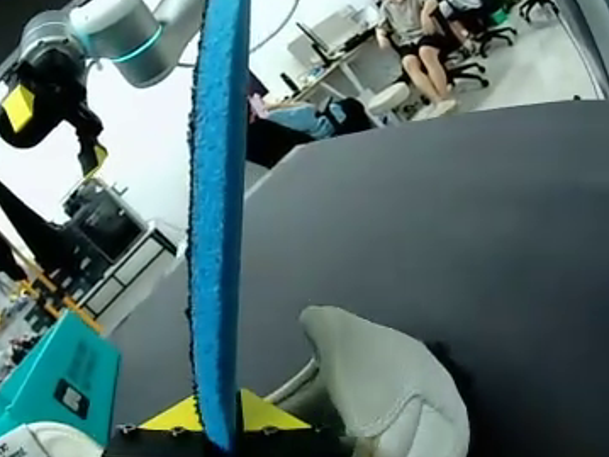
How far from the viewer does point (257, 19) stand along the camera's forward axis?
3046mm

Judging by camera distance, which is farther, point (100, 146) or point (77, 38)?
point (77, 38)

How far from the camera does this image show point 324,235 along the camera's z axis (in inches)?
18.10

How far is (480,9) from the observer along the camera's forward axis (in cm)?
271.6

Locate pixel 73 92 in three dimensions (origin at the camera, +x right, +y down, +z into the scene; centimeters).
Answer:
(-24.5, -15.9, 31.7)

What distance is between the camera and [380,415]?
0.308ft

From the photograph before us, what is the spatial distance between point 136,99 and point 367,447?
318.3cm

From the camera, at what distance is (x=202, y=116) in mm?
61

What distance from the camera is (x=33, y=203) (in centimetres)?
241.1

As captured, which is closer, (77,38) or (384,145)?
(77,38)

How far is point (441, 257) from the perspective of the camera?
28.4 centimetres

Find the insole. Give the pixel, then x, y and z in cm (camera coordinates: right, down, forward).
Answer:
(214,179), at (-1.6, -0.9, 6.2)

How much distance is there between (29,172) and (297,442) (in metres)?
3.31

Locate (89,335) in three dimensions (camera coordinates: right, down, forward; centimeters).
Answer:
(-39.4, 19.8, 55.7)

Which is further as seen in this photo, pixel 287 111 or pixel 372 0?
pixel 372 0

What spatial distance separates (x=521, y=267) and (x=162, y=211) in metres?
2.94

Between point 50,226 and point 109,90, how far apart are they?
137.2cm

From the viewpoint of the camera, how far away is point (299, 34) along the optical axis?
126.39 inches
